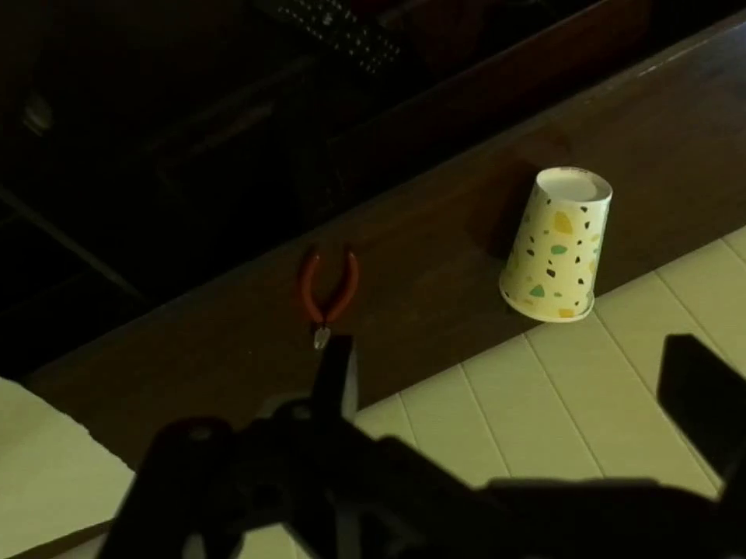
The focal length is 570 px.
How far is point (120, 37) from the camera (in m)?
0.545
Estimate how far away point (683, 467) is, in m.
0.539
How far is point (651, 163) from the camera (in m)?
0.502
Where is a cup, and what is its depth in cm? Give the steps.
Location: (551, 266)
Edge pixels: (541, 320), (567, 167)
Size in the image = sqrt((567 - 541)^2 + (320 - 167)^2) = 155 px
True size: about 13.0 cm
Distance from the camera = focal length * true size / size in the image = 570 * 13.0 / 155 = 47.8 cm
